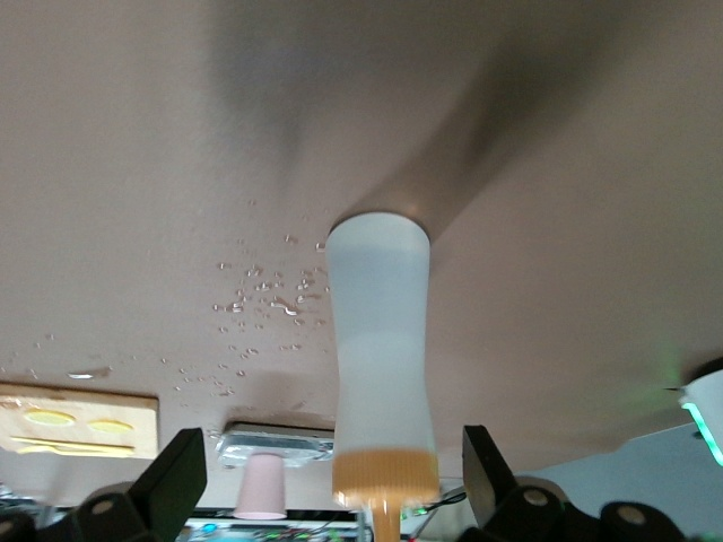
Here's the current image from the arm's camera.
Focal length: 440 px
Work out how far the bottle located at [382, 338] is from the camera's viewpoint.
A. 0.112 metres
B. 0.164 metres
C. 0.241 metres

C. 0.241 metres

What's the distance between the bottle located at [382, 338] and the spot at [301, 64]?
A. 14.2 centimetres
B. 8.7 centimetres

A. 14.2 centimetres

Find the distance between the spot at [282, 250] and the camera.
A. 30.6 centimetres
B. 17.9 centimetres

A. 30.6 centimetres

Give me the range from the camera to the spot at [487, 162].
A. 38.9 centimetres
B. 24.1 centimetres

B. 24.1 centimetres

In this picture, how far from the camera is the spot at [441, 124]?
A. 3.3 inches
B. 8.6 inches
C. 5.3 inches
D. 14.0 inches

B. 8.6 inches

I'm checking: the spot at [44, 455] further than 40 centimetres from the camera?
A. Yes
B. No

A. Yes

